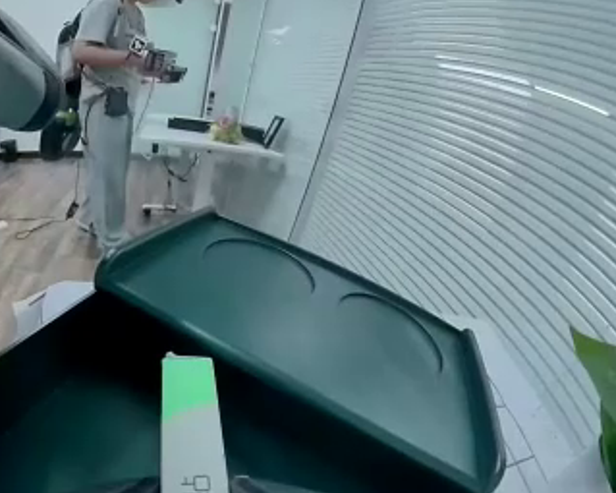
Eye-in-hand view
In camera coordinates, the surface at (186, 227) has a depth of 21.5 centimeters.
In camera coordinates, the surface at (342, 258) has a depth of 95.1 centimeters.
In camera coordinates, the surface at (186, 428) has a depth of 8.7 centimeters.
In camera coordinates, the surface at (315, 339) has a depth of 16.4 centimeters.
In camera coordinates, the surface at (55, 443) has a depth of 8.7 centimeters.
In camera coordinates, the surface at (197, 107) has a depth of 365.6 centimeters.
